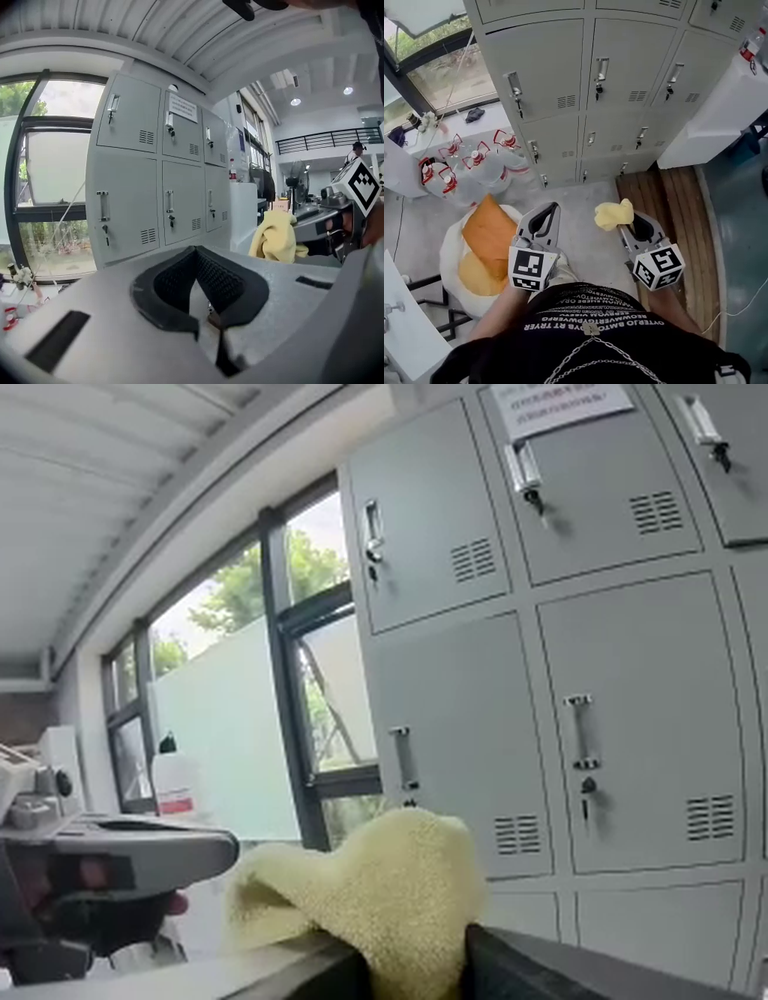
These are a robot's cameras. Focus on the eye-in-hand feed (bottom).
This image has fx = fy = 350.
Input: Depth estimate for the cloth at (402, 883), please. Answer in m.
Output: roughly 0.09 m
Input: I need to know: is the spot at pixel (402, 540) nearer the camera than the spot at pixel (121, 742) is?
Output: yes
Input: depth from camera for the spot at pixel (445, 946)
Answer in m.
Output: roughly 0.08 m
